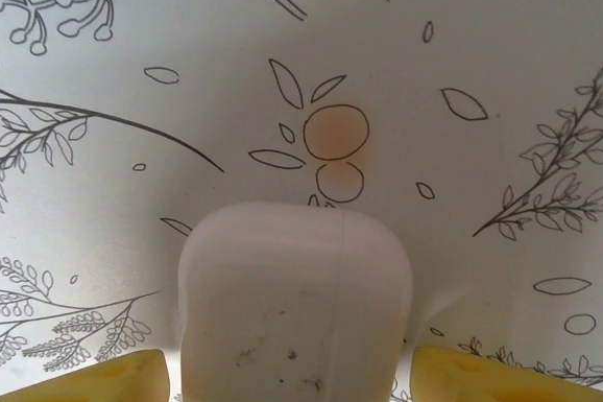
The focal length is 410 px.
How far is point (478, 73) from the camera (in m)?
0.073
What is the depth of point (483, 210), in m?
0.082
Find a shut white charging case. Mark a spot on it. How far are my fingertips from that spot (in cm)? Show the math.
Where the fingertips would meet: pixel (289, 366), depth ≈ 9.3 cm
Shut white charging case: pixel (292, 316), depth ≈ 7.9 cm
Forward = object depth - fingertip depth = 7.9 - 9.3 = -1.4 cm
Right of the fingertips ≈ 0.0 cm
Down from the fingertips ≈ -1.5 cm
Straight-line distance = sqrt(forward^2 + right^2 + down^2) = sqrt((-1.4)^2 + 0.0^2 + (-1.5)^2) = 2.1 cm
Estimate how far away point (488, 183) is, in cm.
8.0
